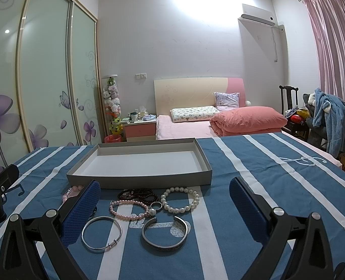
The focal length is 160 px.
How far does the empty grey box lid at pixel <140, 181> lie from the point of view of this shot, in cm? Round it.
around 29 cm

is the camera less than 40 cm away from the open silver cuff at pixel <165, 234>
yes

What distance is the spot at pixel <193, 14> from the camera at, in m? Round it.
around 1.91 m

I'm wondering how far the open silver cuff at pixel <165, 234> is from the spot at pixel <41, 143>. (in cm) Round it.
around 128 cm

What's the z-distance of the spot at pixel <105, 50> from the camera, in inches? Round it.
around 79 in

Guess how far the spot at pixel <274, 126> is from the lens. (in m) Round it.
around 1.22 m

